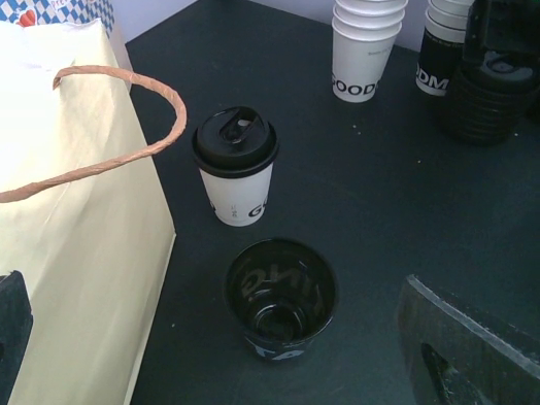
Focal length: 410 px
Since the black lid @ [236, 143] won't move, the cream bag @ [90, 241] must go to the right in the image to meet it.
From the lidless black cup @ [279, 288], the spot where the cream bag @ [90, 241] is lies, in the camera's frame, 13.9 cm to the left, 7.0 cm up and 13.1 cm back.
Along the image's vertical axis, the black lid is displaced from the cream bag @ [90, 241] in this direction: up.
